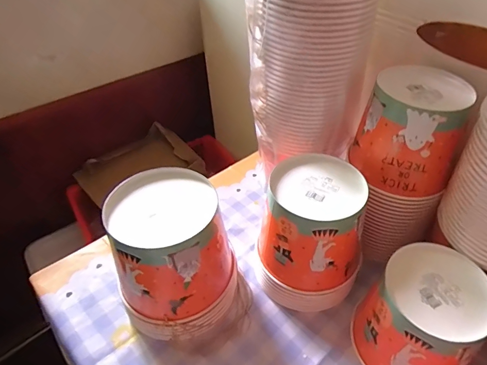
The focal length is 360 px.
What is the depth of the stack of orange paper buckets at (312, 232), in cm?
53.4
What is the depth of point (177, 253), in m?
0.420
